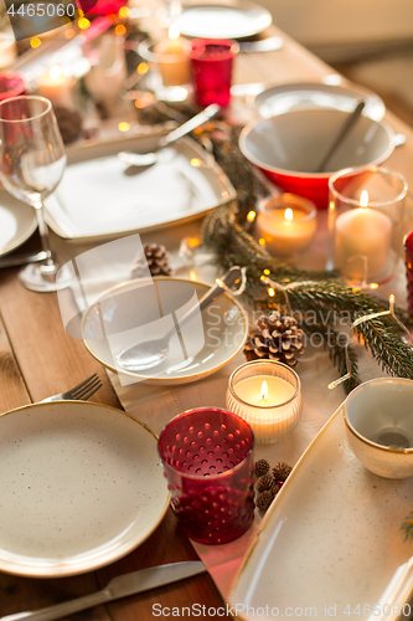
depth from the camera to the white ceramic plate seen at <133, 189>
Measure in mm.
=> The white ceramic plate seen at <133, 189> sits 1249 millimetres from the camera.
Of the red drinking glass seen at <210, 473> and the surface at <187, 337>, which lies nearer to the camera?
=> Between the red drinking glass seen at <210, 473> and the surface at <187, 337>, the one more in the foreground is the red drinking glass seen at <210, 473>.
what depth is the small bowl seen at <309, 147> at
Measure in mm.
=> Relative to the camera, the small bowl seen at <309, 147> sits at a depth of 1283 millimetres.
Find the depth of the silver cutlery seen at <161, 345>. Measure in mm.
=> Looking through the camera, the silver cutlery seen at <161, 345> is about 960 millimetres away.
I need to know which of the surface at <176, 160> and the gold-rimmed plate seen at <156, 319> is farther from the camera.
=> Between the surface at <176, 160> and the gold-rimmed plate seen at <156, 319>, the more distant from the lens is the surface at <176, 160>.
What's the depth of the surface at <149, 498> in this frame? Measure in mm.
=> The surface at <149, 498> lies at roughly 816 millimetres from the camera.
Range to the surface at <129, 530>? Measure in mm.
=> From the viewpoint of this photo, the surface at <129, 530> is 795 millimetres away.
